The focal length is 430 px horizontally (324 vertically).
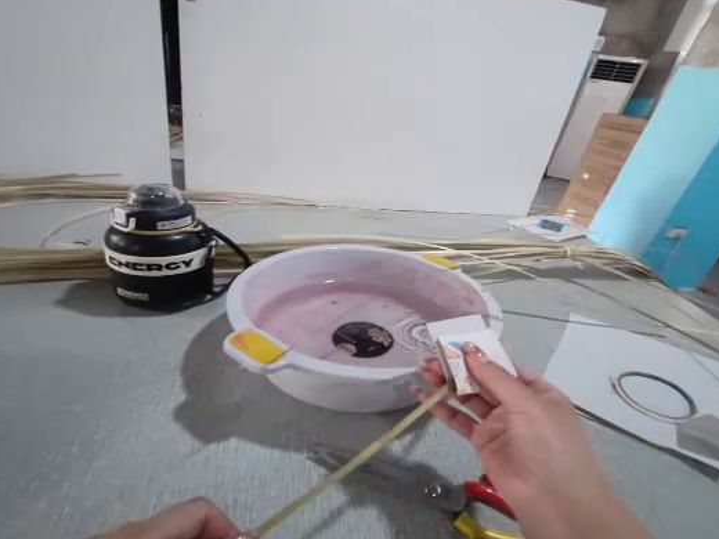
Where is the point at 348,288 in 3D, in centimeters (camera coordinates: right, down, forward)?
(-1.4, 3.3, 61.8)

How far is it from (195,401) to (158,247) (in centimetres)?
22.6

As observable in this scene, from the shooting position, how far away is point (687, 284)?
286.1 cm

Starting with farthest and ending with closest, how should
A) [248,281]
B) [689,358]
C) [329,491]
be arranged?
1. [689,358]
2. [248,281]
3. [329,491]

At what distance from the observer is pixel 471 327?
328mm

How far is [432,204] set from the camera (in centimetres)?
103.8

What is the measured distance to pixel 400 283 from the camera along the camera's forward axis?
1.896 feet

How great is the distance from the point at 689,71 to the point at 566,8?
6.256ft

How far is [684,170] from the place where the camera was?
2.128 metres

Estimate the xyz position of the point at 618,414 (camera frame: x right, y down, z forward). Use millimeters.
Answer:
(281, 205, 469)

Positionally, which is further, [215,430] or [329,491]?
[215,430]

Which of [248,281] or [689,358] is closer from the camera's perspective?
[248,281]

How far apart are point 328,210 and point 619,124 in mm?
2694

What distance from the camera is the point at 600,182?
2829mm

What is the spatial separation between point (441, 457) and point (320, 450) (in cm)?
10.6

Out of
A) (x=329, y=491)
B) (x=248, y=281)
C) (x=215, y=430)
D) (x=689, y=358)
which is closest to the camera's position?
(x=329, y=491)

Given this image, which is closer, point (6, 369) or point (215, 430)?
point (215, 430)

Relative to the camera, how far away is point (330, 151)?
0.921 m

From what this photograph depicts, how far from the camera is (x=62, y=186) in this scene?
844 mm

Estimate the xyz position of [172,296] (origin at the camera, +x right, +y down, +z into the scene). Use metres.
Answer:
(-0.228, 0.041, 0.563)

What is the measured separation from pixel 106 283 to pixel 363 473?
455 millimetres

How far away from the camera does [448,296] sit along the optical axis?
540mm

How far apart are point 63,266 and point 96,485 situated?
368mm
